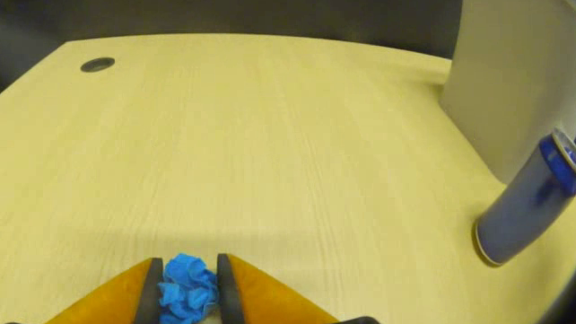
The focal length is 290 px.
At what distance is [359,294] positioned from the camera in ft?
0.564

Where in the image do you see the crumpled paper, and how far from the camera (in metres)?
[187,294], 0.118 metres

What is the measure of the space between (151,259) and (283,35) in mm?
503

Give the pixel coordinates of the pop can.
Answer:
(528, 200)

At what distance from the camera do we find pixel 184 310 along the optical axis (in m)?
0.111

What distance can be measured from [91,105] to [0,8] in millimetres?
486

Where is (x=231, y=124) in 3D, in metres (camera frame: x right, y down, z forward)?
(-0.056, -0.043, 0.279)

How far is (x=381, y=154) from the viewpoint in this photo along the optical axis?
0.283 metres

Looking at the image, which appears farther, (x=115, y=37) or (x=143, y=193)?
(x=115, y=37)

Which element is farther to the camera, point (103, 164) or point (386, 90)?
point (386, 90)

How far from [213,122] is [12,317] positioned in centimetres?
26.4

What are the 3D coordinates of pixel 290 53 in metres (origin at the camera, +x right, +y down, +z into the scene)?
(0.013, -0.198, 0.444)

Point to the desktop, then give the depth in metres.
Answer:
(187, 151), 0.240 metres

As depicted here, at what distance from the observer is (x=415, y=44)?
542mm

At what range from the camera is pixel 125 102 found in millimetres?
279

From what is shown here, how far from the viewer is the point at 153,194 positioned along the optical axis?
0.652 feet

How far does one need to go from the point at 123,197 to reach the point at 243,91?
8.05 inches

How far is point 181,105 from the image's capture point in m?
0.292

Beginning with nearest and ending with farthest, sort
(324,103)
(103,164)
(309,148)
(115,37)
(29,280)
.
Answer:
(29,280)
(103,164)
(309,148)
(324,103)
(115,37)

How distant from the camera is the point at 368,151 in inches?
11.21
